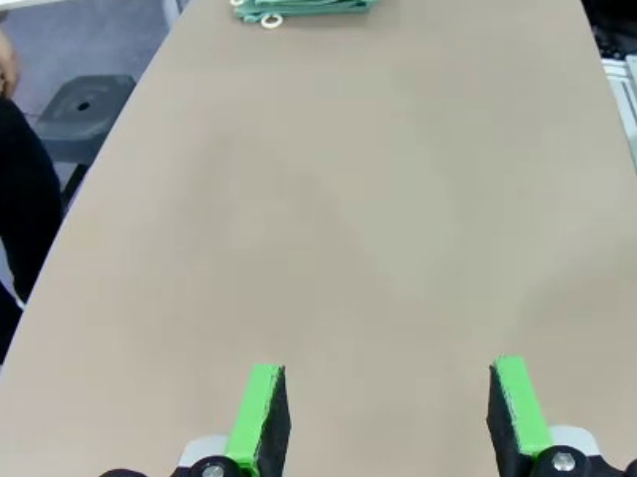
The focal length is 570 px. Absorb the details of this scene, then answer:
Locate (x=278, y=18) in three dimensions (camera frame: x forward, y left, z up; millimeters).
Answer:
(770, 62, 308)

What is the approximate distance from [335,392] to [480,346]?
4.84 inches

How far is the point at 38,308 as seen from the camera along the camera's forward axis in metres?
0.507

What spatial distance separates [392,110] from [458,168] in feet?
0.369

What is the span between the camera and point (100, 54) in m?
2.359

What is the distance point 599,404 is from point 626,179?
260mm

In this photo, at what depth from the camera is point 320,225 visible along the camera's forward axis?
0.537 metres

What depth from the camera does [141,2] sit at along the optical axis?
8.549 ft

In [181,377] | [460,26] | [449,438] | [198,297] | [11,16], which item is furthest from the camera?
[11,16]

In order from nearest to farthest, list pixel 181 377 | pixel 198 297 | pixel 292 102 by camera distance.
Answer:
pixel 181 377, pixel 198 297, pixel 292 102

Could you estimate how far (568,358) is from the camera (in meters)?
0.430

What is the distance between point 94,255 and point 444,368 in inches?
13.60

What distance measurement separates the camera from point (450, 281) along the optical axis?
0.487 meters

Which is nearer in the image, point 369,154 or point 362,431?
point 362,431

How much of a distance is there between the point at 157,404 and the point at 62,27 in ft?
8.850

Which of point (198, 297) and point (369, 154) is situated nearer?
point (198, 297)

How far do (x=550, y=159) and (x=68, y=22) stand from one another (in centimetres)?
271.8

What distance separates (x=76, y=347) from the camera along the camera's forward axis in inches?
18.85

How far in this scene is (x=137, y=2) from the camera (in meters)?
2.621

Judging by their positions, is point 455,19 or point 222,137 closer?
point 222,137

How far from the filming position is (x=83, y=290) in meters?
0.516

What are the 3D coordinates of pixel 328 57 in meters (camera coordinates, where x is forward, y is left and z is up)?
(0.702, -0.010, 0.227)

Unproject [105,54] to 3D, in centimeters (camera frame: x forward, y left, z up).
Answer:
(235.6, 96.0, 80.3)
